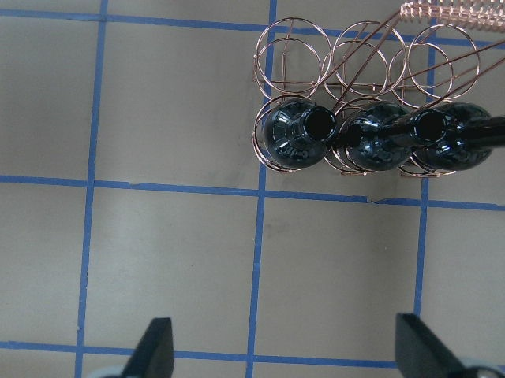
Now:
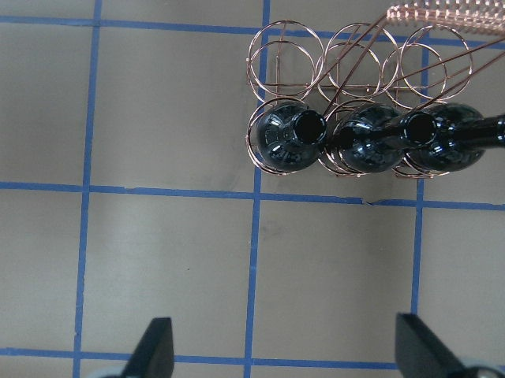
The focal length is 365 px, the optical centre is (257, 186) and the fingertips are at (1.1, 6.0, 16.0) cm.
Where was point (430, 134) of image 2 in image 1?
[440, 132]
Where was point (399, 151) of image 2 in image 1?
[406, 149]
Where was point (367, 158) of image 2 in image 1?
[374, 156]
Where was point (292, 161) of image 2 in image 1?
[299, 157]
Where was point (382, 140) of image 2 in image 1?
[390, 138]
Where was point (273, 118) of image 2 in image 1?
[281, 115]
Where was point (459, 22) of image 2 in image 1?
[473, 19]
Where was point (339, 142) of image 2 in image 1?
[346, 140]
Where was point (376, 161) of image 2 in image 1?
[384, 159]
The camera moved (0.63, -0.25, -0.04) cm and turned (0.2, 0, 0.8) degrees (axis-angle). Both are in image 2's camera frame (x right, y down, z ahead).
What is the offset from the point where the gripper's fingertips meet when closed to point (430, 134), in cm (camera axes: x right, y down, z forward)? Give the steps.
In image 1: (440, 132)
Lens distortion: small
With the camera's turn undone = (440, 132) rotated by (-0.2, 0, -0.8) degrees = (439, 131)
Parallax in x = 439 - 430 = 9 px, too small to triangulate
Depth by eye ≈ 27.4 cm
Right of the camera = (x - centre x) × depth / focal length = (430 - 257) × 27.4 / 365 = 13.0 cm
Down from the camera = (y - centre y) × depth / focal length = (134 - 186) × 27.4 / 365 = -3.9 cm
From the fingertips = (right, down, depth) - fingertips = (13.0, -3.9, 27.4) - (1.1, 6.0, 16.0) = (11.9, -9.9, 11.4) cm
Between the fingers? no
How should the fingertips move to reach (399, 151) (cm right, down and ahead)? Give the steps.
In image 1: (406, 149)
Lens distortion: small
With the camera's turn undone = (406, 149) rotated by (-0.2, 0, -0.8) degrees = (405, 148)
Parallax in x = 405 - 399 = 6 px, too small to triangulate
Depth by eye ≈ 34.7 cm
Right of the camera = (x - centre x) × depth / focal length = (399 - 257) × 34.7 / 365 = 13.5 cm
Down from the camera = (y - centre y) × depth / focal length = (151 - 186) × 34.7 / 365 = -3.3 cm
From the fingertips = (right, down, depth) - fingertips = (13.5, -3.3, 34.7) - (1.1, 6.0, 16.0) = (12.4, -9.3, 18.7) cm
Between the fingers? no
